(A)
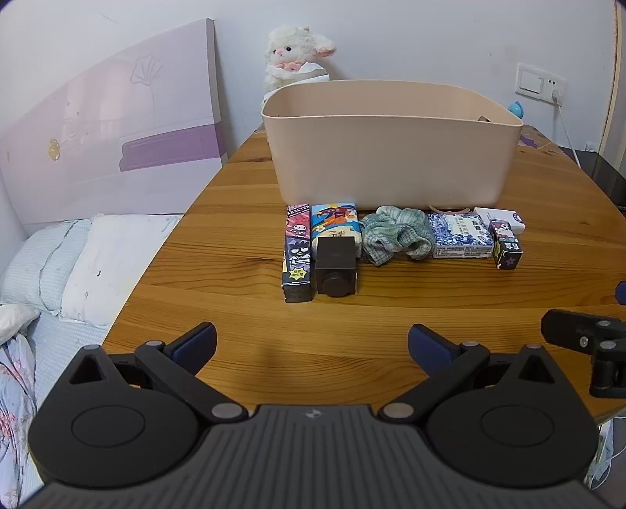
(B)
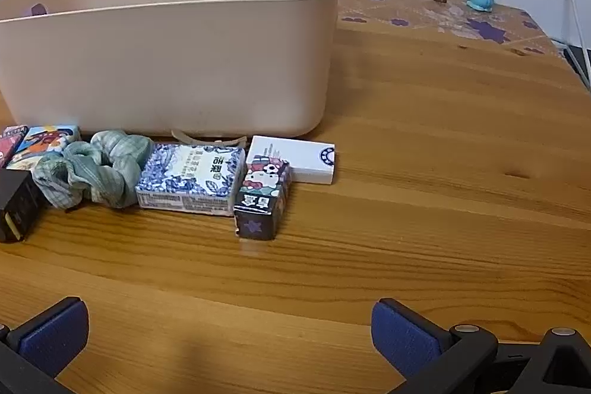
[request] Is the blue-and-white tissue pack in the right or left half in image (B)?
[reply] Left.
